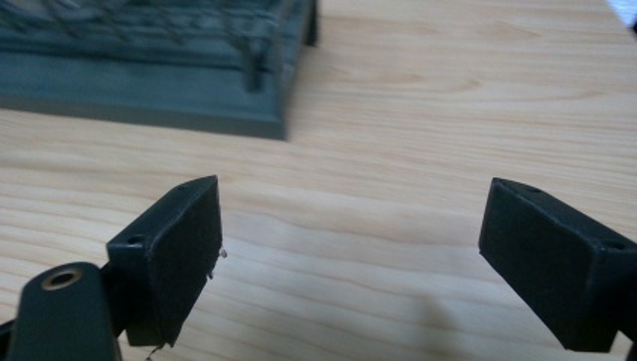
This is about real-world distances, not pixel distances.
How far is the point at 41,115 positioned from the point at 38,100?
1.1 cm

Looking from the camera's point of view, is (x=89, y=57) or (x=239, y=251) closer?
(x=239, y=251)

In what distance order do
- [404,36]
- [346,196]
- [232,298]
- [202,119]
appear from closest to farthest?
1. [232,298]
2. [346,196]
3. [202,119]
4. [404,36]

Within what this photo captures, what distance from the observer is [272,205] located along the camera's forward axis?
144 mm

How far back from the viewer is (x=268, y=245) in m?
0.132

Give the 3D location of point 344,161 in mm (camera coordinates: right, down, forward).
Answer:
(13, -9, 159)

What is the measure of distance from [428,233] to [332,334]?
55 millimetres

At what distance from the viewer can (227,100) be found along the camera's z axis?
16.8 centimetres

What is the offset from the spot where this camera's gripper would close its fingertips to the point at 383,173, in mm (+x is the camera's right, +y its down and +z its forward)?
(22, -10, 41)

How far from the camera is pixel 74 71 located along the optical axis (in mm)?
183

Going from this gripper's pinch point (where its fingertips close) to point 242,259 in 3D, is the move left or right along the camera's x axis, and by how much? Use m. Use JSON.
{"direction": "left", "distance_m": 0.039}

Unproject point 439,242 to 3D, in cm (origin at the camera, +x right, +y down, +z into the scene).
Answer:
(4.9, 2.5, 13.1)

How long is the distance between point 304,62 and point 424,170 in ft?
0.363

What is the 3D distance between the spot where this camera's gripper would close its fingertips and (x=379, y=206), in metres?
0.035

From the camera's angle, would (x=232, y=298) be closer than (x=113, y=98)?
Yes

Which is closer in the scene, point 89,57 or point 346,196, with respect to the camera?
point 346,196

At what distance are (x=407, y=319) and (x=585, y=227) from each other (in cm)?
6.6

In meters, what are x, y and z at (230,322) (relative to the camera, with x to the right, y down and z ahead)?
(-0.031, 0.050, 0.114)

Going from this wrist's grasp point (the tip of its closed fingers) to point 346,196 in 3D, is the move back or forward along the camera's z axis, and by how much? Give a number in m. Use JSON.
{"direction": "forward", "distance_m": 0.034}

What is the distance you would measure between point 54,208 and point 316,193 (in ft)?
0.389

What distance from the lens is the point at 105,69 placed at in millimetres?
181

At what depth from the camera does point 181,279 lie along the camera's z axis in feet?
0.233

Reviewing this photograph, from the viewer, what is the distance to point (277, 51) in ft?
0.539

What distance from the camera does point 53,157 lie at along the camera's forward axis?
16.7cm

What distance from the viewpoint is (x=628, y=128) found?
16.7 centimetres

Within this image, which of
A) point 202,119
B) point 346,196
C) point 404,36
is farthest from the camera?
point 404,36

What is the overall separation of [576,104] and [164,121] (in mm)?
226
